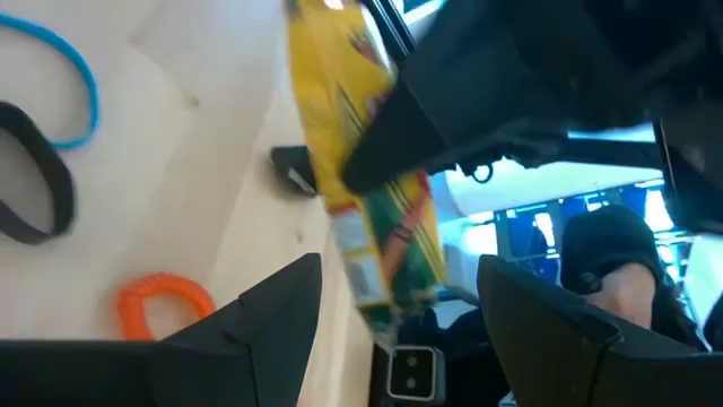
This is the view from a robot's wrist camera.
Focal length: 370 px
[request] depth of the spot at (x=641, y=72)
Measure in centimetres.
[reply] approx. 7.2 cm
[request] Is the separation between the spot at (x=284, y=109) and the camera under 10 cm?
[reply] no
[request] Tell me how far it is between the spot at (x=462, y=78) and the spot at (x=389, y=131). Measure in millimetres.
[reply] approx. 25 mm
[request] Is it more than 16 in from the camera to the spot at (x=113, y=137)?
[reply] no
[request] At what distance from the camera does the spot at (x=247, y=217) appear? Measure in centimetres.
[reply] approx. 24.5 cm
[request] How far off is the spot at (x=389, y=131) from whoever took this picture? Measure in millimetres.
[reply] approx. 109 mm
